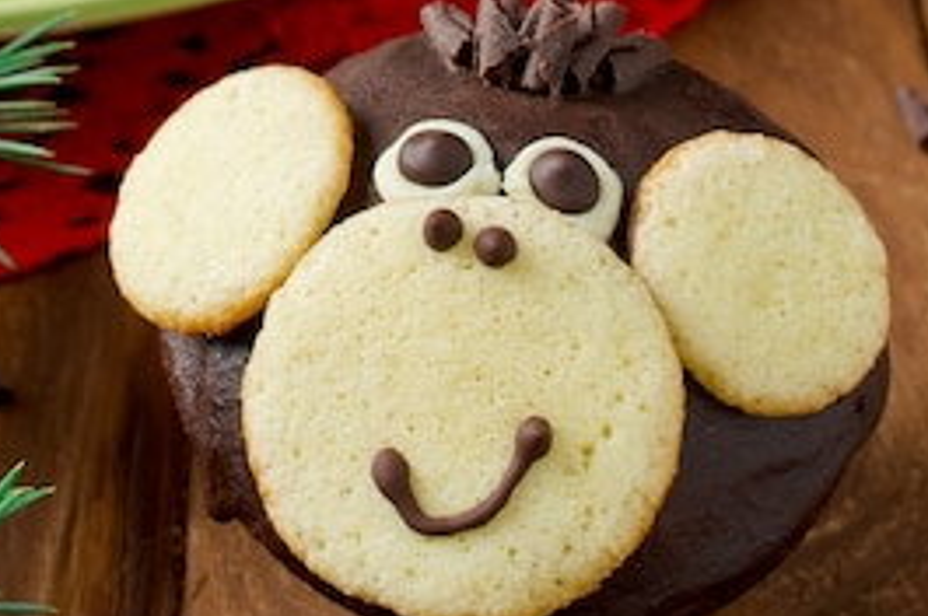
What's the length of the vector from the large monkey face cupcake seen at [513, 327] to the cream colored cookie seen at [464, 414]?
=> That's roughly 0.010 m.
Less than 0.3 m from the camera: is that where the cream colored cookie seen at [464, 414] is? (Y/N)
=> N
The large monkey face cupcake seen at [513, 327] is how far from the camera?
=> About 0.425 m from the camera.
